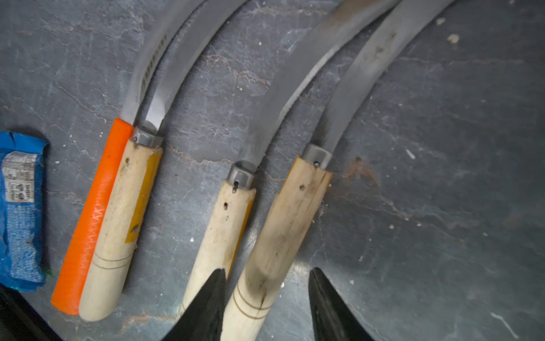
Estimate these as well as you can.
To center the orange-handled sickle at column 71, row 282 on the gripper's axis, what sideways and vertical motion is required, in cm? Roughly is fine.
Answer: Left 15cm, then down 5cm.
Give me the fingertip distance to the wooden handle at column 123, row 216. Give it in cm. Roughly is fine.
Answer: About 10cm.
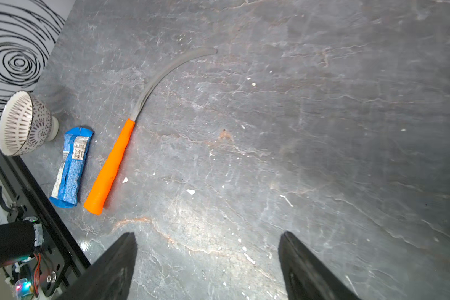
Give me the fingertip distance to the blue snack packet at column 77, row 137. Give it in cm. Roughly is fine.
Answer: About 33cm.
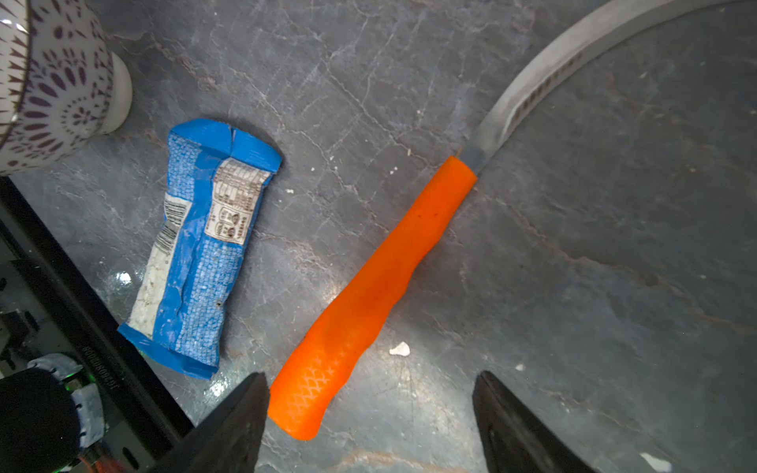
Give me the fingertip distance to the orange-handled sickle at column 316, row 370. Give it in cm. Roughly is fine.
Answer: About 4cm.
